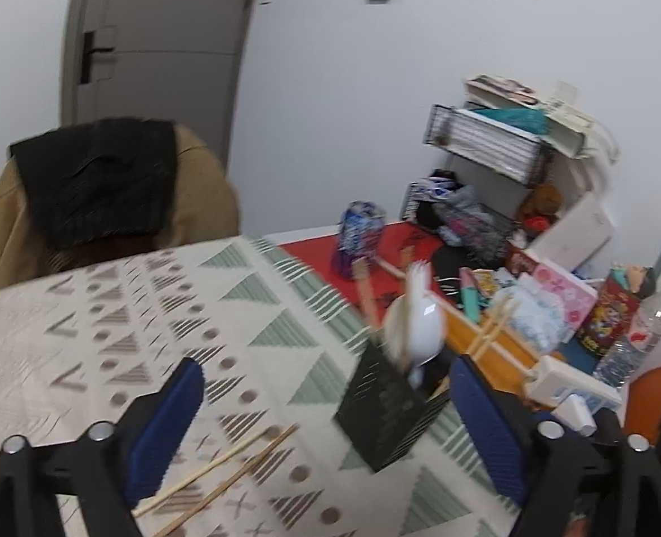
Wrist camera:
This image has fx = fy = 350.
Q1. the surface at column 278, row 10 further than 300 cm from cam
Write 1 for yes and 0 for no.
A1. 0

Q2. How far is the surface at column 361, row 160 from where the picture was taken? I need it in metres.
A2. About 1.084 m.

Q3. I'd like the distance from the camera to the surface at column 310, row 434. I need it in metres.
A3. About 0.303 m.

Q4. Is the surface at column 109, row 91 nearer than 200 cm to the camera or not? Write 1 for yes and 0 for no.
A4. 1

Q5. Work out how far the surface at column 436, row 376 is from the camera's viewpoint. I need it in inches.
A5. About 10.1 in.

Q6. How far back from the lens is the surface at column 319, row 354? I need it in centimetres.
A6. About 38.9 cm.

